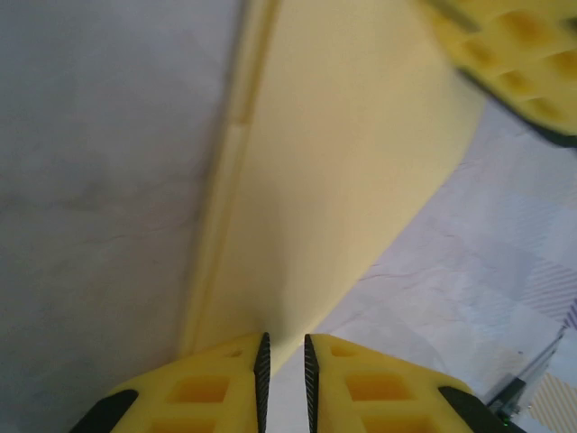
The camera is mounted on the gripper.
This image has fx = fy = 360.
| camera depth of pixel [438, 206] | 5.2 in |
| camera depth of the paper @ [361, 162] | 3.7 in |
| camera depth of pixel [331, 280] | 4.1 in |
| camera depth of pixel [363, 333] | 5.1 in |
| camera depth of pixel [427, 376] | 2.6 in |
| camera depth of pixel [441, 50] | 3.8 in |
